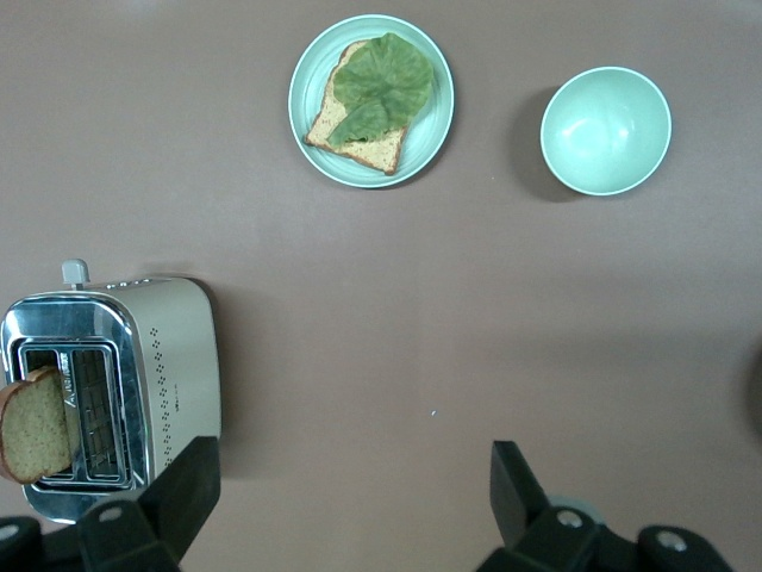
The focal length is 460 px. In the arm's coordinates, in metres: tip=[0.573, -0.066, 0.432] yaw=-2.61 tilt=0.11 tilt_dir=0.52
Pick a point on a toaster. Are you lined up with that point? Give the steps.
Toaster: pixel (113, 386)
Spot straight below the gripper: (415, 310)
Offset right in the image ≈ -0.299 m
Offset up in the image ≈ -0.056 m
Image right, in the arm's axes = (cos(yaw), sin(yaw)) = (cos(-2.61), sin(-2.61)) = (-0.862, -0.507)
Image up, in the arm's axes = (-sin(yaw), cos(yaw)) = (0.507, -0.862)
Move = offset right × image right + offset up × image up = -0.299 × (-0.862, -0.507) + (-0.056) × (0.507, -0.862) = (0.229, 0.200) m
New position = tip + move = (0.573, -0.066) + (0.229, 0.200) = (0.802, 0.134) m
Distance to move = √(0.229² + 0.200²) = 0.304 m
Lined up (within 0.02 m)? 0.304 ≥ 0.02, so no
